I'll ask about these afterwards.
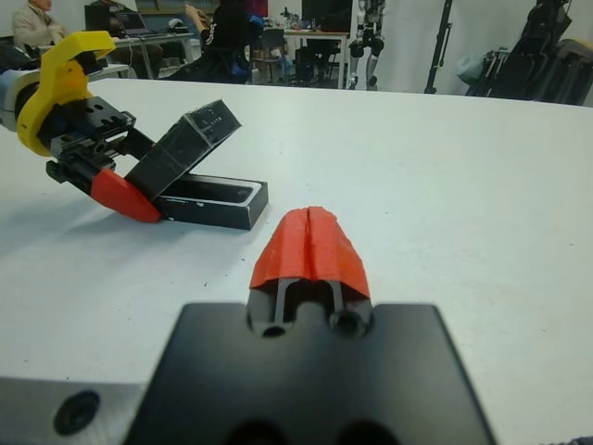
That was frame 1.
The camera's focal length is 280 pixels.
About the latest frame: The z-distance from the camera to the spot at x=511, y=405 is 0.126 m.
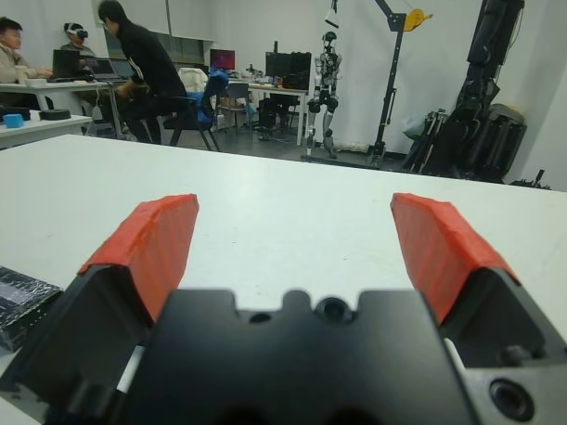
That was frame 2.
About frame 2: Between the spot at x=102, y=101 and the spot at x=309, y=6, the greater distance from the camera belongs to the spot at x=309, y=6.
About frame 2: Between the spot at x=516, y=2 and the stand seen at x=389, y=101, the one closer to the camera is the spot at x=516, y=2.
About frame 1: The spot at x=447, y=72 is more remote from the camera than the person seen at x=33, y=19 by 0.893 m.
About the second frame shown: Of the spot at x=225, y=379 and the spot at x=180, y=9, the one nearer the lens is the spot at x=225, y=379.
